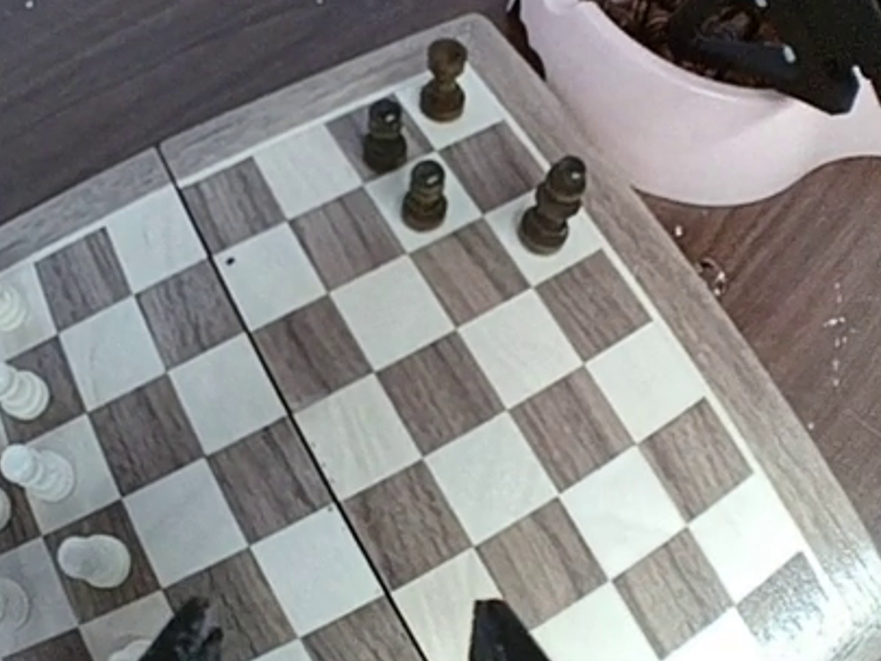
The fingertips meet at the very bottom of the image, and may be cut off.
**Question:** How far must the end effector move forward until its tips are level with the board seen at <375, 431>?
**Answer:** 11.1 centimeters.

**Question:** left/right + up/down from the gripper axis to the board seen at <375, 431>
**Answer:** Right 0.9 centimeters, then down 5.1 centimeters.

